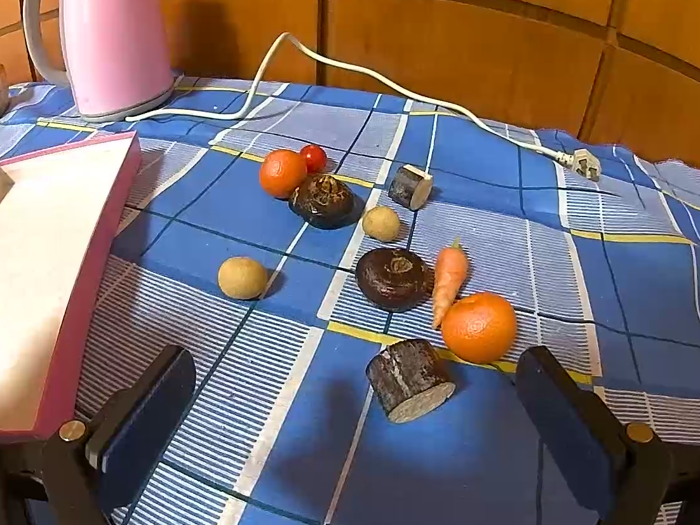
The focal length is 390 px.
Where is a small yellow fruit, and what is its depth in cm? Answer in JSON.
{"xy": [241, 277], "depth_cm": 21.6}
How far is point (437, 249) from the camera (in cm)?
27.7
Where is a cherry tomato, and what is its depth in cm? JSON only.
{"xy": [312, 153], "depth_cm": 33.0}
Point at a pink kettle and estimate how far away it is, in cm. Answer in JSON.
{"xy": [117, 73], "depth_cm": 38.4}
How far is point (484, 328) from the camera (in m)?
0.18
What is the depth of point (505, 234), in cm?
29.6
